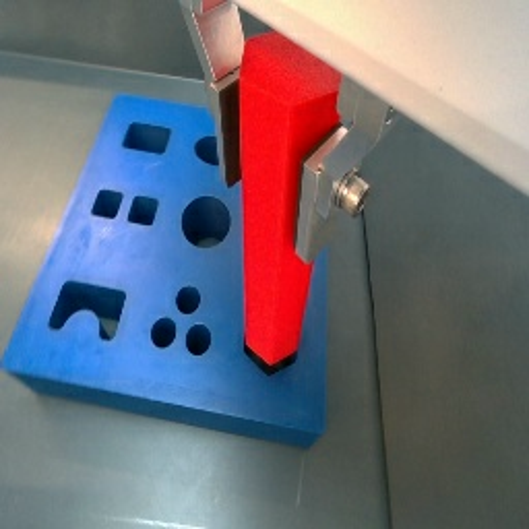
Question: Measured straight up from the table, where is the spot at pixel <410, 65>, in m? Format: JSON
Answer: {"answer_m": 0.239}

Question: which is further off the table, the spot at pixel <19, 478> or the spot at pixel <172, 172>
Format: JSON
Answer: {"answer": "spot at pixel <172, 172>"}

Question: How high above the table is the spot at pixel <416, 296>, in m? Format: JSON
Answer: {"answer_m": 0.037}

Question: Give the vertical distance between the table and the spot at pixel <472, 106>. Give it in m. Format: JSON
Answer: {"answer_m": 0.240}

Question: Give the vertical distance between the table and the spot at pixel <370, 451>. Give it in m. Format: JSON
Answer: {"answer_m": 0.000}

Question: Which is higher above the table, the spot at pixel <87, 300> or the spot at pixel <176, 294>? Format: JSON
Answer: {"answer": "spot at pixel <176, 294>"}

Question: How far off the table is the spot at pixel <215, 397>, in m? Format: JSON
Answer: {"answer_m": 0.050}

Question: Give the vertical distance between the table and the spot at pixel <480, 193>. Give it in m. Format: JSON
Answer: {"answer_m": 0.087}

